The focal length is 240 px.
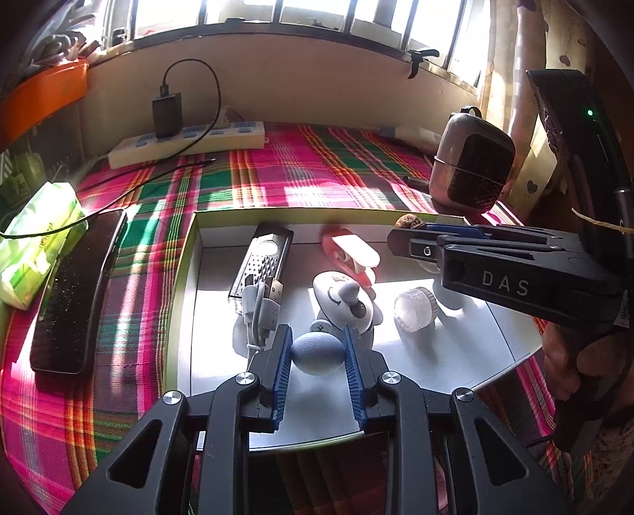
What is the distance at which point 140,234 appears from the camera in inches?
6.95

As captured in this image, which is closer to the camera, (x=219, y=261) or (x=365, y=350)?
(x=365, y=350)

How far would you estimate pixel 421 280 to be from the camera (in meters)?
0.19

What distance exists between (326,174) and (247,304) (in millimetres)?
221

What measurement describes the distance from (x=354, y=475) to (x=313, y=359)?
2.82 inches

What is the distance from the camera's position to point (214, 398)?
66 mm

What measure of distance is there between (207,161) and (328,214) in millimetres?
209

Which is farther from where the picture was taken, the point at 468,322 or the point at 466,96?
the point at 466,96

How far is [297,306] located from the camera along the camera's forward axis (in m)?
0.16

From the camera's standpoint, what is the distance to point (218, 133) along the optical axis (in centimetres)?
29.1

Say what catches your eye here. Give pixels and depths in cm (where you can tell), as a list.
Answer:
- black perforated gadget (262, 264): 14.7 cm
- small grey-blue egg-shaped ball (317, 353): 10.5 cm
- white fan-like toy (343, 297): 13.9 cm
- clear ribbed cap (414, 309)
- white USB cable (260, 313)

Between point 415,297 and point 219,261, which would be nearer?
point 415,297

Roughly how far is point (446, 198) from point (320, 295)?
9.40 inches

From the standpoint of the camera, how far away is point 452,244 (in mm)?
101

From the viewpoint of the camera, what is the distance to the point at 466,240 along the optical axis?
0.10 meters

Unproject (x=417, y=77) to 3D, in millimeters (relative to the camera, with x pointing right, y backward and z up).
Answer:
(230, -395, 439)

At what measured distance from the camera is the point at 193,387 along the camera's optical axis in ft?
0.36

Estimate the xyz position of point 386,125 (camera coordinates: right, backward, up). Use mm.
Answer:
(163, -480, 335)
